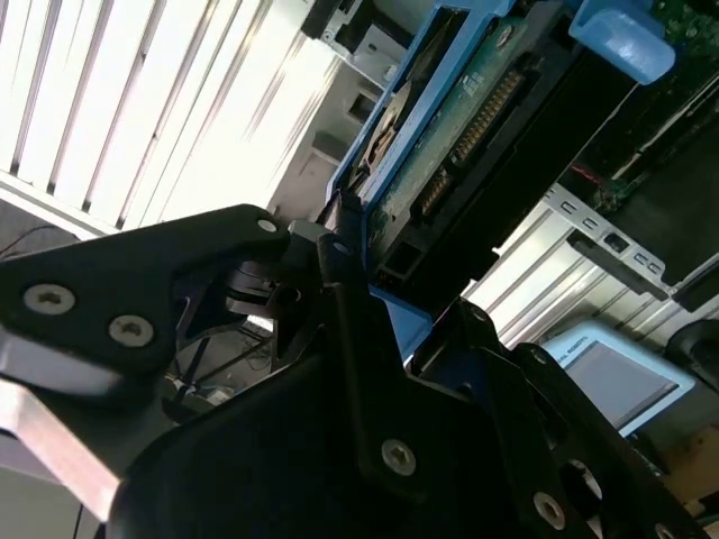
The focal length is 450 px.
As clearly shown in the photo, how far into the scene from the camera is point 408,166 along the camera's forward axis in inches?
5.53

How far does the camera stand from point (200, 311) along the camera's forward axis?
9.9 centimetres

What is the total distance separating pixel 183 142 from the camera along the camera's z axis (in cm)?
46.6

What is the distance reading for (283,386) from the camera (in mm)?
74

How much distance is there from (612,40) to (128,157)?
1.614ft

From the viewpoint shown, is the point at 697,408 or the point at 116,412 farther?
the point at 697,408

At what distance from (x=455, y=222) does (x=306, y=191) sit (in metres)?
0.374

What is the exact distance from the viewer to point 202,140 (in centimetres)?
46.5

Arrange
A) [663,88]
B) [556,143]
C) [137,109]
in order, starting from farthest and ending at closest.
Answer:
[137,109] > [663,88] > [556,143]

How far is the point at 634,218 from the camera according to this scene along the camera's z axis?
0.446 m

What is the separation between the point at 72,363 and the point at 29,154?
0.538 metres

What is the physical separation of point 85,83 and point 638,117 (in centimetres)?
51.8

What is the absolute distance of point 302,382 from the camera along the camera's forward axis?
0.077 meters

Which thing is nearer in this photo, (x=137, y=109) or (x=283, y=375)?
(x=283, y=375)

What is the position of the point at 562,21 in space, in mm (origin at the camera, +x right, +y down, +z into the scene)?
(47, -56, 100)

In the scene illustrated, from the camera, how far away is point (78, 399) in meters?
0.063

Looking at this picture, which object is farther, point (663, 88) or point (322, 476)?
point (663, 88)

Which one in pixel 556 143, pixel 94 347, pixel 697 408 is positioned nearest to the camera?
pixel 94 347

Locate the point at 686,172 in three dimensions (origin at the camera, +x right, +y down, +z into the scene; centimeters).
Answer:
(31.1, -9.0, 41.5)

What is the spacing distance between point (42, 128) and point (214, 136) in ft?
0.592

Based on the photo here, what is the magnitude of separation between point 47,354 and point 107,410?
0.011 m

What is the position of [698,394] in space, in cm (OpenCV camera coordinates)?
(137.6, 51.4, 177.9)

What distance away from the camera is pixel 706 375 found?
1.865 feet
